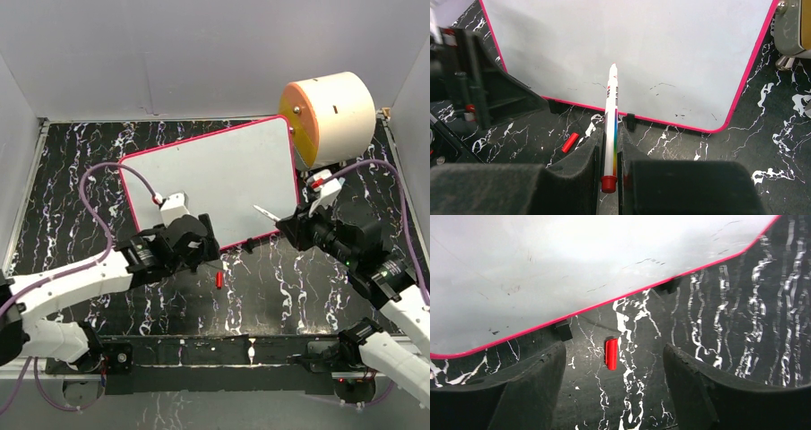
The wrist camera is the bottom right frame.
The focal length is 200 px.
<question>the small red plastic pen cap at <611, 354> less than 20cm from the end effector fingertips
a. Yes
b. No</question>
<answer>a.</answer>
